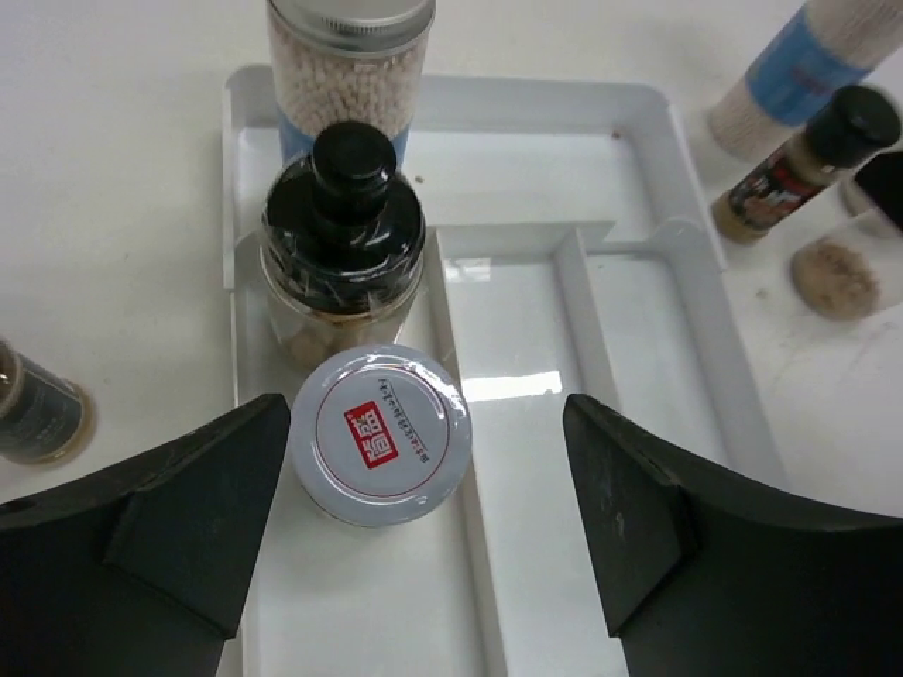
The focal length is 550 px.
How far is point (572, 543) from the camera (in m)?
0.278
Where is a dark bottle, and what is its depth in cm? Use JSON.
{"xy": [35, 409], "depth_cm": 21.0}
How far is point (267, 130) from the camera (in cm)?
32.9
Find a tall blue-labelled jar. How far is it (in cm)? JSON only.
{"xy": [350, 57], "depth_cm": 18.5}
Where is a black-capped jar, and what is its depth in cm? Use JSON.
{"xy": [342, 226], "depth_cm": 17.8}
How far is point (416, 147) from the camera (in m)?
0.346
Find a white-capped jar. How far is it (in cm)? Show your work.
Location: (381, 435)
Endpoints: (380, 346), (380, 526)
Size in pixels = 526 - 346 = 180 px
Actual size ≈ 6.0 cm
Distance = focal length × actual size / size in pixels = 550 × 6.0 / 180 = 18.3 cm
